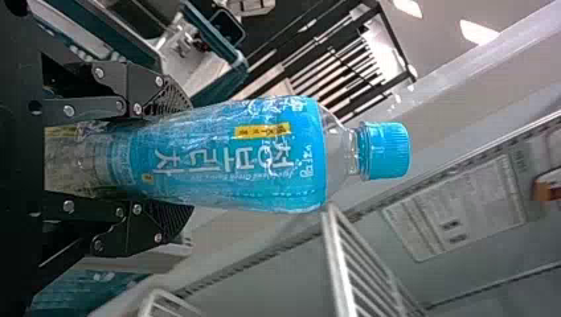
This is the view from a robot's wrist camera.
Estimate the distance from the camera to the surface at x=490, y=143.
0.283 m
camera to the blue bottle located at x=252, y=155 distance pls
0.113 m
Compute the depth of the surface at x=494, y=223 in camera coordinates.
0.358 m
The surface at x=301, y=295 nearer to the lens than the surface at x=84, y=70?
no
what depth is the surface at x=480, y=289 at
0.449 m
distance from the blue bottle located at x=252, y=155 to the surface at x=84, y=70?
0.073 m
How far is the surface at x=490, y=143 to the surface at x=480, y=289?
0.298 m
